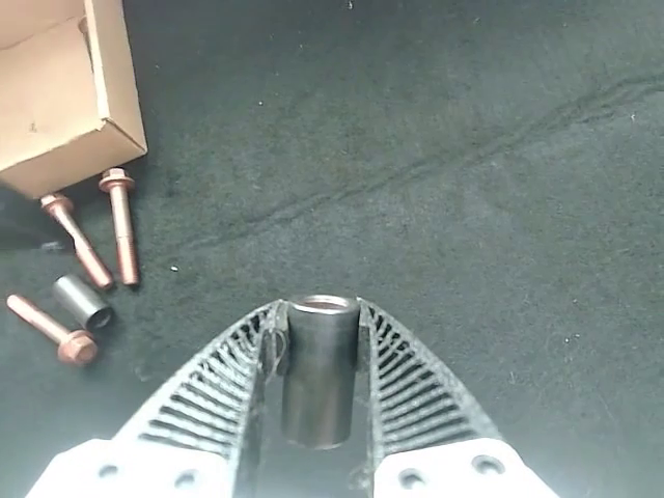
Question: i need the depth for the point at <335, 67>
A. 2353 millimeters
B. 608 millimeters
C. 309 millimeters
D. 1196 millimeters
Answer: C. 309 millimeters

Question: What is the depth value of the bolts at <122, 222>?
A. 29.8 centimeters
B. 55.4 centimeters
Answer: A. 29.8 centimeters

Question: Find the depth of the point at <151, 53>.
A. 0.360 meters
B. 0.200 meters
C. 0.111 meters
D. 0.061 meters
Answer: A. 0.360 meters

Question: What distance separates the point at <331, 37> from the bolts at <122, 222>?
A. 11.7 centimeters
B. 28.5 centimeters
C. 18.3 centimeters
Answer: C. 18.3 centimeters

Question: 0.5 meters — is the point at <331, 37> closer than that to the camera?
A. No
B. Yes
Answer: B. Yes

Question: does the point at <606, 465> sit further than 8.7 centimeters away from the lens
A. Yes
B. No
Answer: A. Yes

